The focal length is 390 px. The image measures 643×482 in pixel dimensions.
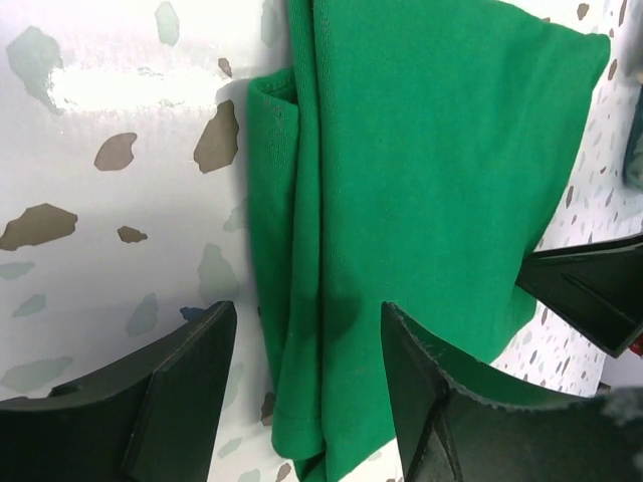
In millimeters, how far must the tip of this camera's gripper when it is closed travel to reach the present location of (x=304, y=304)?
2

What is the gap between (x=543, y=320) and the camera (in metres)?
0.386

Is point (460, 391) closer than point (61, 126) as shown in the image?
Yes

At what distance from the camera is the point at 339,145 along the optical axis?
139 millimetres

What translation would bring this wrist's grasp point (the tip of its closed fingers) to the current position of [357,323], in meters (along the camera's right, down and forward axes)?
(0.021, 0.010, 0.021)

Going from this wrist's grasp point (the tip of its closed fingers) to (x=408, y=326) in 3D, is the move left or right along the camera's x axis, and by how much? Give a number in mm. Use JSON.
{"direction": "right", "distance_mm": 31}

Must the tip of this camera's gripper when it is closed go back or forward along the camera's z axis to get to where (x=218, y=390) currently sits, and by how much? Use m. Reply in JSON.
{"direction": "back", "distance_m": 0.025}

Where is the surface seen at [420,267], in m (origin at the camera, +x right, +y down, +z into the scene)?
(0.045, 0.011, 0.189)

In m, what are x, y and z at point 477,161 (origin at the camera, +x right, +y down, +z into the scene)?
(0.079, -0.044, 0.206)

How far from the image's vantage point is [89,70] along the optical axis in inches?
4.13

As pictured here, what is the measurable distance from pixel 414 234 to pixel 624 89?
333 millimetres

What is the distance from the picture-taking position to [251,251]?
0.152 metres

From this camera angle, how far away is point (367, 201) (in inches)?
6.06

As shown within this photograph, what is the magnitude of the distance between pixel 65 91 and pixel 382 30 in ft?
0.353

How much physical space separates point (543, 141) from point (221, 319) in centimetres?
23.3

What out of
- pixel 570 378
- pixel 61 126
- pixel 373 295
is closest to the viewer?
pixel 61 126

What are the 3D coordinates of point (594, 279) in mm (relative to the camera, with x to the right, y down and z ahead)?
(164, 22, 239)

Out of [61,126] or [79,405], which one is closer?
[79,405]

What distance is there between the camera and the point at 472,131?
0.197m

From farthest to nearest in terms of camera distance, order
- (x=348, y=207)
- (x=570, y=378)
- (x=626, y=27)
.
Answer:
(x=570, y=378) > (x=626, y=27) > (x=348, y=207)

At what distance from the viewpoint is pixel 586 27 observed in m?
0.282

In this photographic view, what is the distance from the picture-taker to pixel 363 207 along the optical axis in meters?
0.153

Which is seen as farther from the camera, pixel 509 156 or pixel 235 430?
pixel 509 156

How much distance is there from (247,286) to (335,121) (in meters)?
0.071

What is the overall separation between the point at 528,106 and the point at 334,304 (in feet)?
0.562

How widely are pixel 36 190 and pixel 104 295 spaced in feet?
0.120

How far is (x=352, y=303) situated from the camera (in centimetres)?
16.2
